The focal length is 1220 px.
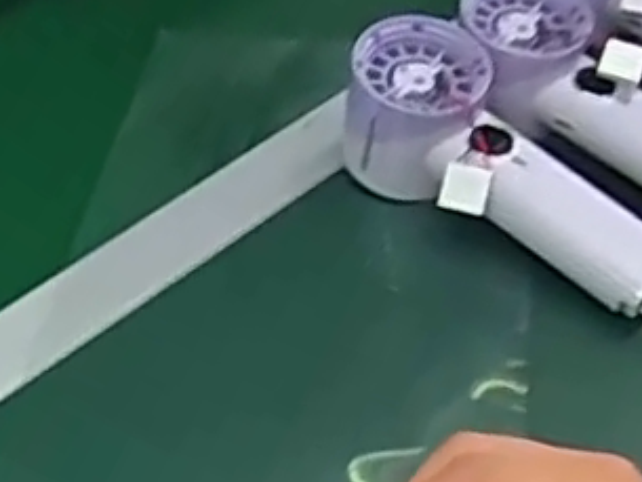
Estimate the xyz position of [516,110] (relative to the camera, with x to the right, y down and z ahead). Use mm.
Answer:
(92, -62, 576)

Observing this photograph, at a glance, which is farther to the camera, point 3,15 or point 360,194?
point 3,15

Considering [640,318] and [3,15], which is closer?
[640,318]

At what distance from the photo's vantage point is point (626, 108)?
570 mm

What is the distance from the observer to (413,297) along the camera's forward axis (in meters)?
0.537

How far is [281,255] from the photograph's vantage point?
538mm

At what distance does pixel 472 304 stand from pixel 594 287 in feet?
0.176

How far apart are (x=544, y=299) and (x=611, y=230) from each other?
1.66 inches

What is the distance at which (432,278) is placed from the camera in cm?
53.6

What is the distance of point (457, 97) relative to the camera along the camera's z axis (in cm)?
55.2

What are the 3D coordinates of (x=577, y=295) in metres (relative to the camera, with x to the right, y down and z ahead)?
(0.112, 0.024, 0.525)

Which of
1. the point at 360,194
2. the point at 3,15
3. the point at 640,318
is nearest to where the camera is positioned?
the point at 640,318

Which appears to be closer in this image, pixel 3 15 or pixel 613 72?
pixel 613 72

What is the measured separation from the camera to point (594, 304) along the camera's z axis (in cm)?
52.4

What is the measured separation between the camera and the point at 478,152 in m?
0.536

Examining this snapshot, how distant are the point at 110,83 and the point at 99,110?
0.019 metres

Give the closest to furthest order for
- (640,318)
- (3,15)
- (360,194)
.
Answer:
(640,318) → (360,194) → (3,15)

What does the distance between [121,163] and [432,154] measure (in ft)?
0.939

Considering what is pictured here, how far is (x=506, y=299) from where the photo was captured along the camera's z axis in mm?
529

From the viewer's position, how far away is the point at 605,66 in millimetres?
564

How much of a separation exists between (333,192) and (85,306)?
0.123 m

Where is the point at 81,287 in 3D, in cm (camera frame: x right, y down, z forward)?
(-10.4, 2.0, 54.3)

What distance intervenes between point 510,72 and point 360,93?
0.227 feet
